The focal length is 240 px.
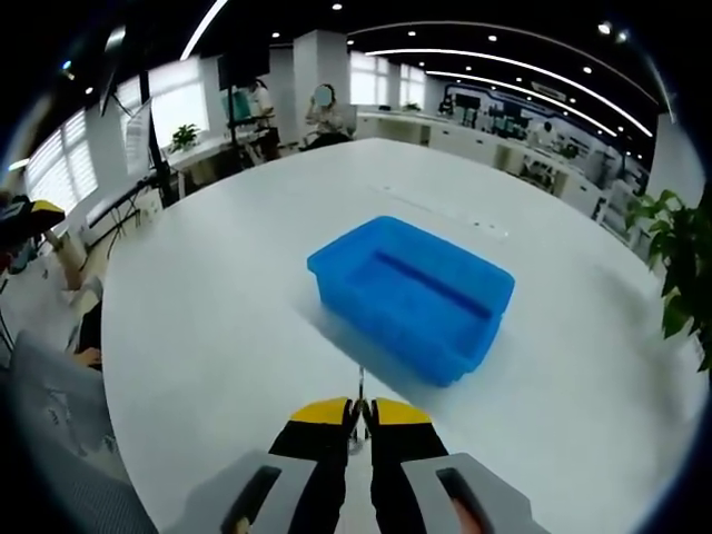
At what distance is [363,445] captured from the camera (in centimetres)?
14.2

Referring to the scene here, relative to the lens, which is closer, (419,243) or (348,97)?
(419,243)

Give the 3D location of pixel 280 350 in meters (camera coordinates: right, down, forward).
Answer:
(-0.070, 0.059, 0.198)

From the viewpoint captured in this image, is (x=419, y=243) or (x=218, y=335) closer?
(x=218, y=335)

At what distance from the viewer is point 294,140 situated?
381.5cm

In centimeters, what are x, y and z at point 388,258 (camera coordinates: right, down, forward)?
(3.6, -3.1, 28.0)

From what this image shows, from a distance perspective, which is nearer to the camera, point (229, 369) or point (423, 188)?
point (229, 369)

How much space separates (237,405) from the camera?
158 millimetres

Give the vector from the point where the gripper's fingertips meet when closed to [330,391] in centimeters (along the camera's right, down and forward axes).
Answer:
(-2.6, 2.3, 4.8)

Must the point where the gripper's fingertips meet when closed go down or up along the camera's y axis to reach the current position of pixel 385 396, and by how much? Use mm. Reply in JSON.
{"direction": "down", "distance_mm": 26}

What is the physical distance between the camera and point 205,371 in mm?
176

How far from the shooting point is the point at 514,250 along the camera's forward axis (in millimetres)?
315

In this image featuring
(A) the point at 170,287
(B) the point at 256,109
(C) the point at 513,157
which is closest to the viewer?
(A) the point at 170,287

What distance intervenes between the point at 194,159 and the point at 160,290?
1798 mm

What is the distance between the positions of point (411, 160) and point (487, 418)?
0.715 meters

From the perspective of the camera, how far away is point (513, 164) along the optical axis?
288.5cm

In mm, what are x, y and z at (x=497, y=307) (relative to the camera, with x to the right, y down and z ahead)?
(126, 21, 186)

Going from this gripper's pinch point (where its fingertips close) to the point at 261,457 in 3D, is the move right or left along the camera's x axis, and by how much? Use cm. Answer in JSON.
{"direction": "left", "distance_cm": 3.2}

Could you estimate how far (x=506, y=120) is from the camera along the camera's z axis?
311.2 cm

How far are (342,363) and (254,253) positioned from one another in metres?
0.204

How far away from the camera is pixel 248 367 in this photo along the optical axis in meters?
0.184

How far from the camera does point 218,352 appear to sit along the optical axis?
0.192 meters

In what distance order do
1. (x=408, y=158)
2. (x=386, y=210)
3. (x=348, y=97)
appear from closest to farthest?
(x=386, y=210), (x=408, y=158), (x=348, y=97)

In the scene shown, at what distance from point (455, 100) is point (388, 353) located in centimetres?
536.8

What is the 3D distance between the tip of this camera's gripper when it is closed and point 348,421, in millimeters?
47

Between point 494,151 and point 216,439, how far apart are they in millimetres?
2580

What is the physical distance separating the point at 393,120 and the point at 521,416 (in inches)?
133.16
